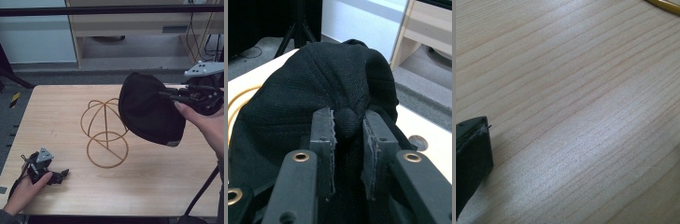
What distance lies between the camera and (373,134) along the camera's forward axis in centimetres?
8.4

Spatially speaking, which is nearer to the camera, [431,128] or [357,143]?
[357,143]

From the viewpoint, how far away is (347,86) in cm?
11.0

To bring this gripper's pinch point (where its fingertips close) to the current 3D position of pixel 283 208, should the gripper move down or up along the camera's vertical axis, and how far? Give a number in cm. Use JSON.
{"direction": "down", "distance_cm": 1.7}

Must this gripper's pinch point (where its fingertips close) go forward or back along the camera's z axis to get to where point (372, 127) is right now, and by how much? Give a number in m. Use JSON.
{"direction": "back", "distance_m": 0.023}

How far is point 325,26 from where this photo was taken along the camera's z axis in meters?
1.87

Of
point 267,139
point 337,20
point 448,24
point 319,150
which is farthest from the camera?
point 337,20

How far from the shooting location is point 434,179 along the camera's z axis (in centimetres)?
5.9

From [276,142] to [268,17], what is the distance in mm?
1907

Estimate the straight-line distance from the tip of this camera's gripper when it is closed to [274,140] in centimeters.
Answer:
4.2

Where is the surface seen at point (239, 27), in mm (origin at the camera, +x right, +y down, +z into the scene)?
(-803, -676, 1563)

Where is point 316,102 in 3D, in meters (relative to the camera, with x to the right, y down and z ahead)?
(-0.013, -0.005, 0.112)

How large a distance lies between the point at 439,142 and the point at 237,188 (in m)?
0.55

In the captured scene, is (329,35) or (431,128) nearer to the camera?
(431,128)

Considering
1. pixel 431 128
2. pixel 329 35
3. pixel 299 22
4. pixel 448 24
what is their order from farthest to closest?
pixel 329 35 > pixel 299 22 > pixel 448 24 > pixel 431 128

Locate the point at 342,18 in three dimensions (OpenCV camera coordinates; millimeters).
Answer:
(17, -784, 1694)

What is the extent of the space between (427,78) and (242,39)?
5.123ft

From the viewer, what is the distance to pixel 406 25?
4.666 feet

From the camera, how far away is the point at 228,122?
517mm

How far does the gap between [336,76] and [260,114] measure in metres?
0.05

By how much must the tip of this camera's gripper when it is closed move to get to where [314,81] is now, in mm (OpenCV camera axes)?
(-16, -24, 3)

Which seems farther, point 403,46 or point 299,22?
point 403,46

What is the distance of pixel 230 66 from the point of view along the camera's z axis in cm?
164.9

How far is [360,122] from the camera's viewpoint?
0.329 feet

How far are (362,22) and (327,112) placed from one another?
166.5 centimetres

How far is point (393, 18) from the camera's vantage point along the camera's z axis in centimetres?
142.4

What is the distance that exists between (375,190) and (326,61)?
0.08 meters
